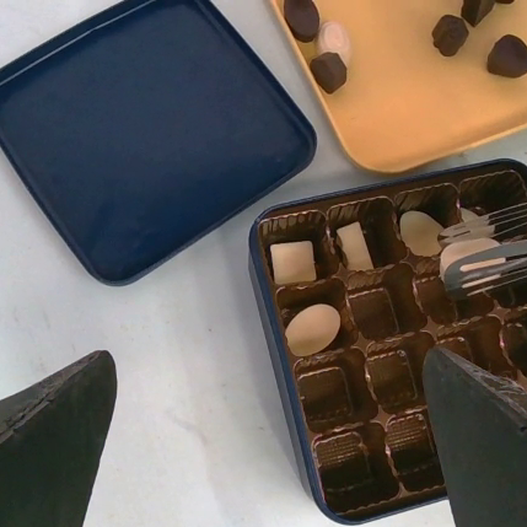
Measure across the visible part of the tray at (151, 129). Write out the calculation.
Actual span ≈ 19.3 cm
Edge pixels: (33, 197), (252, 52)
Apparent span = sqrt((252 - 33)^2 + (197 - 52)^2) = 263 px
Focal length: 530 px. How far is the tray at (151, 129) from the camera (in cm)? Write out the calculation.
Distance from the camera = focal length * actual span / apparent span = 530 * 19.3 / 263 = 38.9 cm
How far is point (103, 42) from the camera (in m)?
0.39
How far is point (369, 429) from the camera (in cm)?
31.7
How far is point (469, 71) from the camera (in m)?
0.41
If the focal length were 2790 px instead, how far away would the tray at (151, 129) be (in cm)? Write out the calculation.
Distance from the camera = focal length * actual span / apparent span = 2790 * 19.3 / 263 = 204.7 cm
